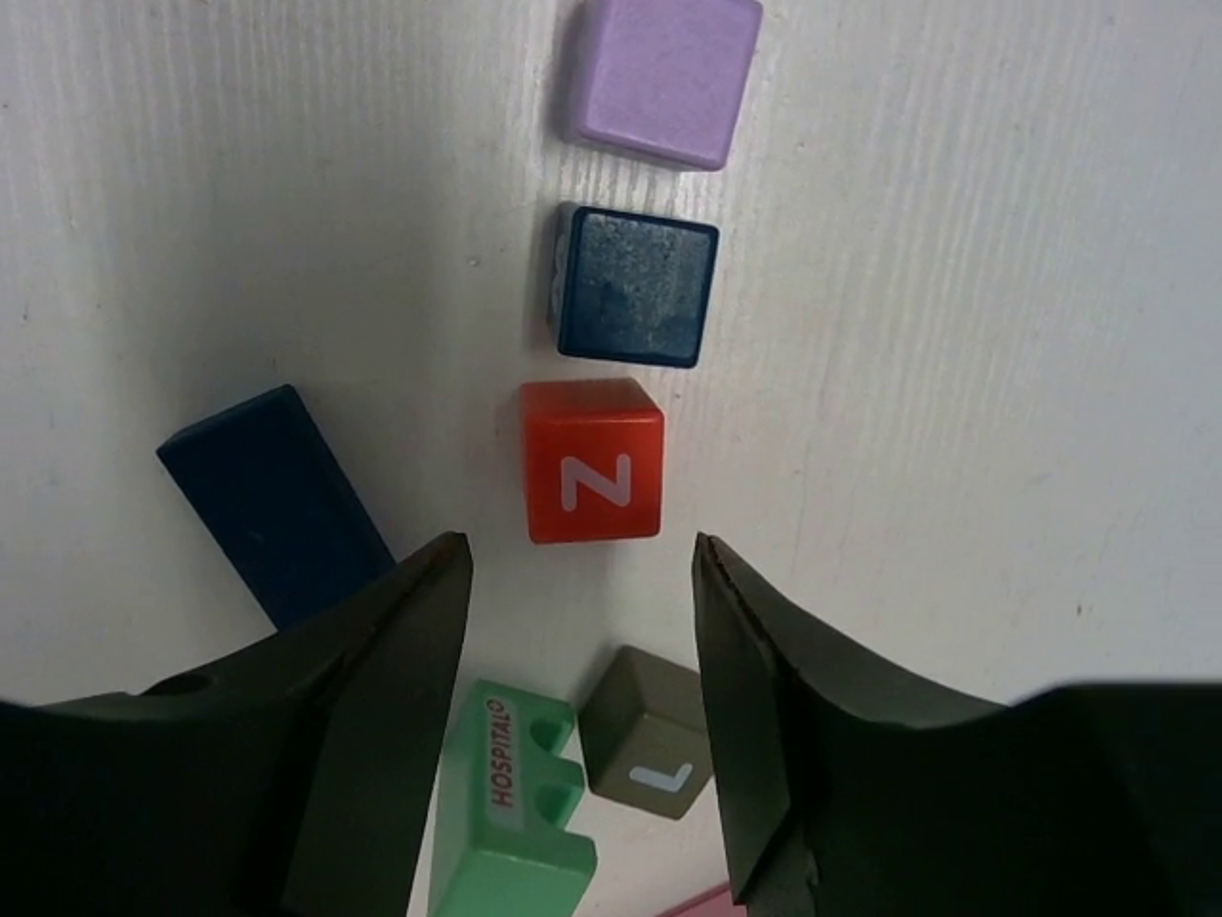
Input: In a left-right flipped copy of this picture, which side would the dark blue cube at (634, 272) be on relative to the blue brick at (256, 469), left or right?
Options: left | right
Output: left
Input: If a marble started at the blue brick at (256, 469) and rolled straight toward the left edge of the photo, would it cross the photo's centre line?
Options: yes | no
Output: no
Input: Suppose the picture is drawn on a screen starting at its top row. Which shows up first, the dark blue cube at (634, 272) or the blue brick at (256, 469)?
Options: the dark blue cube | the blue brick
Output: the dark blue cube
